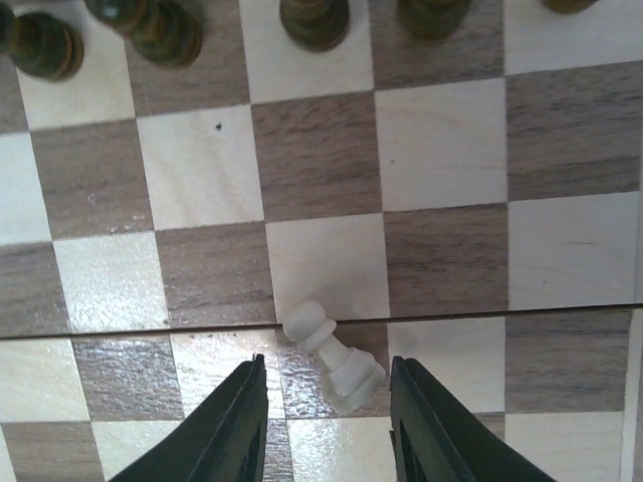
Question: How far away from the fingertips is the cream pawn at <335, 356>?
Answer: The fingertips are 0.6 cm from the cream pawn at <335, 356>.

